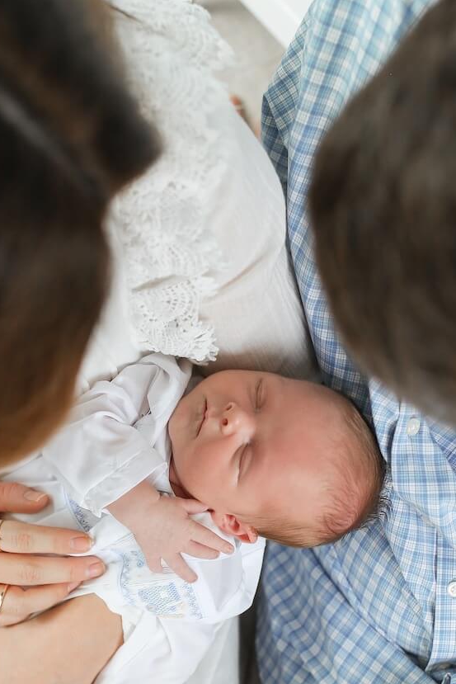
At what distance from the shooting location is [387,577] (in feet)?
3.44

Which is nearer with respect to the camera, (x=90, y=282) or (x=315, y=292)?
(x=90, y=282)

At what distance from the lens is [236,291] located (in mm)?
904

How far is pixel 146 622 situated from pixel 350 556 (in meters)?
0.27

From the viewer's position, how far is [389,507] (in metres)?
1.03

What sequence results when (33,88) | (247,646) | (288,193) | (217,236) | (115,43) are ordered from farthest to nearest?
(247,646) → (288,193) → (217,236) → (115,43) → (33,88)

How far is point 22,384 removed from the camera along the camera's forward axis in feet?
1.89

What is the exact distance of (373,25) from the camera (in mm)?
887

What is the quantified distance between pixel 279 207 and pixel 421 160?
0.34 m

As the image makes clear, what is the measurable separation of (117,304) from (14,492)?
0.88 ft

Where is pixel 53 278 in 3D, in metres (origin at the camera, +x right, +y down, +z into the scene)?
(-0.10, -0.04, 0.54)

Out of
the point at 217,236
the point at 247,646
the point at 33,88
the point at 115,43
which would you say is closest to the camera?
the point at 33,88

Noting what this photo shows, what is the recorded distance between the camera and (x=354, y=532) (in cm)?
110

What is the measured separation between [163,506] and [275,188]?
1.18 ft

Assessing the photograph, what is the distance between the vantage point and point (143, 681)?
38.9 inches

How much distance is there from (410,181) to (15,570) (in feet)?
1.95

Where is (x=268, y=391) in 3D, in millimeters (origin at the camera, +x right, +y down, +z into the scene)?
(46, 56, 1010)

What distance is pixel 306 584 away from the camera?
3.77ft

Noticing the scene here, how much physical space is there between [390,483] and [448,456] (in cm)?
8

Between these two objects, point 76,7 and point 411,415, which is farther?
point 411,415

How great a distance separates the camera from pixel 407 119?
558 mm

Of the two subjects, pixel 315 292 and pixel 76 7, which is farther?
pixel 315 292

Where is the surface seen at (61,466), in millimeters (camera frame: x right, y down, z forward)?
(-168, 126, 898)
